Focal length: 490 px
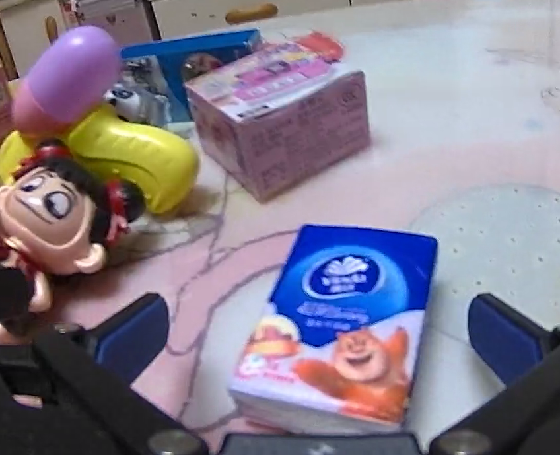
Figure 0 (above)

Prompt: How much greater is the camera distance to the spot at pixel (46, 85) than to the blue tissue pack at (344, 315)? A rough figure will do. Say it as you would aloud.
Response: fifty-nine millimetres

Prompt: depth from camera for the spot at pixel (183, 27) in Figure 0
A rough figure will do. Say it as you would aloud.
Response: one thousand two hundred thirty-six millimetres

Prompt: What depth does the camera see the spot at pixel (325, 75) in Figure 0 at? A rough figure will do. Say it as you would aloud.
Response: two hundred twenty-seven millimetres

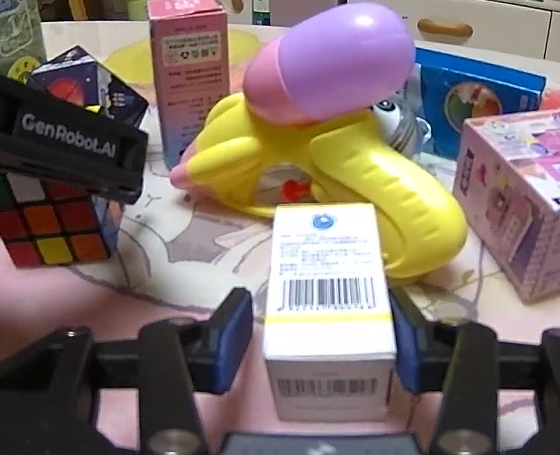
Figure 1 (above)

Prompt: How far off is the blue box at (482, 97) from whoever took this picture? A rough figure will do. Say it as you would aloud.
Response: two hundred fourteen millimetres

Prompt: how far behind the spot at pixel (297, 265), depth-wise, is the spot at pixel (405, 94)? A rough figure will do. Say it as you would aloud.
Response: one hundred twenty millimetres

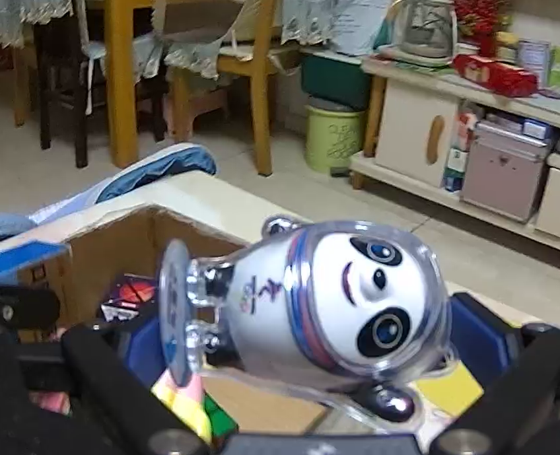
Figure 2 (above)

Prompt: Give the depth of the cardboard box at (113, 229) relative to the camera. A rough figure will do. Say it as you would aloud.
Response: three hundred thirty-three millimetres

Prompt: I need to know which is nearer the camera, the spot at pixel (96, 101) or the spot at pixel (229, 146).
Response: the spot at pixel (96, 101)

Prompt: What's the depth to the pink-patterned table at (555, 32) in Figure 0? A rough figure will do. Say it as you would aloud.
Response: three hundred eighteen millimetres

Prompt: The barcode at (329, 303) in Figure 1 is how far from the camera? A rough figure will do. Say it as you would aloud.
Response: one hundred seven millimetres

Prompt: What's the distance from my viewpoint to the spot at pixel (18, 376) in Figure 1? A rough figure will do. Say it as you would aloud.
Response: seventy-seven millimetres

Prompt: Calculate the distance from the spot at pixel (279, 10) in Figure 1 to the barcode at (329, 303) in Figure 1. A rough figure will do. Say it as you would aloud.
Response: one thousand three hundred three millimetres

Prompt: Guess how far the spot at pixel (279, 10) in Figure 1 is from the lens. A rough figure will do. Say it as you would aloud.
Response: one thousand two hundred sixty millimetres

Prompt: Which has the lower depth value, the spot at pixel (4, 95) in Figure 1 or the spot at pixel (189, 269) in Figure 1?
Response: the spot at pixel (4, 95) in Figure 1

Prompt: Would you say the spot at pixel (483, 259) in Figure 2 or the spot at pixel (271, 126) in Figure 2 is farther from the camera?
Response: the spot at pixel (271, 126) in Figure 2

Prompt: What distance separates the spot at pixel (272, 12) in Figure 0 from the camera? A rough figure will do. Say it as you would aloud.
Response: one thousand one hundred ninety-five millimetres

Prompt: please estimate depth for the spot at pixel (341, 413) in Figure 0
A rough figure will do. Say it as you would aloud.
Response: one hundred twenty-five millimetres

